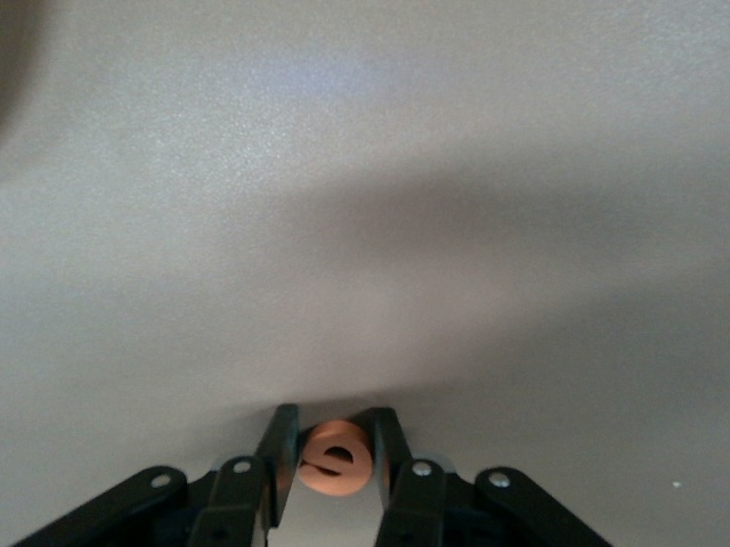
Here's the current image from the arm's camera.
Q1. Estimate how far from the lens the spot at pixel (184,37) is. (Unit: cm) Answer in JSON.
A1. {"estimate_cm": 13.1}

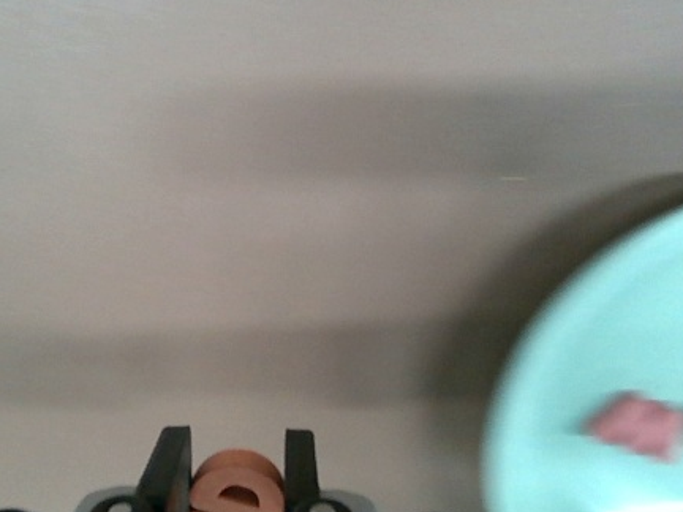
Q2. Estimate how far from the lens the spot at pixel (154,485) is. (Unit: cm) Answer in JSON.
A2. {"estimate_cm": 12.7}

